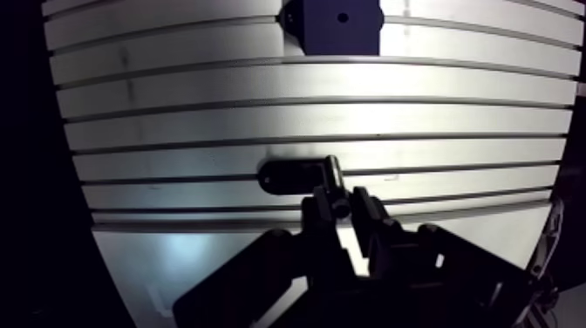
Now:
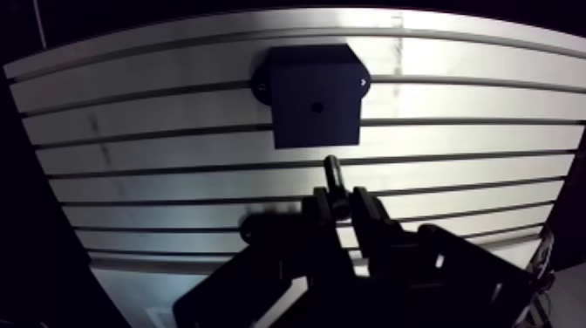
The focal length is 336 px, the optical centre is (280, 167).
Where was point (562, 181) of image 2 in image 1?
[565, 140]
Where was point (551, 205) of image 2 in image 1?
[557, 166]
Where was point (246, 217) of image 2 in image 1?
[265, 162]
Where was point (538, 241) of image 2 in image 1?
[548, 206]
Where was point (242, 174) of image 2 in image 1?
[266, 111]
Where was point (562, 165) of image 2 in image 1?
[562, 121]
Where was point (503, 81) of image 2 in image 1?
[498, 30]
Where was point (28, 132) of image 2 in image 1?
[52, 72]
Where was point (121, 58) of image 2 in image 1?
out of view
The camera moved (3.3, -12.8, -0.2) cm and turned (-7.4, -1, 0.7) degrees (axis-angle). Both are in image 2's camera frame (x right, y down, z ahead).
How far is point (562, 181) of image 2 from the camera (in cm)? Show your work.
Same point in image 1: (565, 140)
Lens distortion: too large to triangulate
Depth ≈ 39.7 cm
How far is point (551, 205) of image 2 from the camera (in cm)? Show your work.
Same point in image 1: (557, 166)
Lens distortion: too large to triangulate
Depth ≈ 42.5 cm
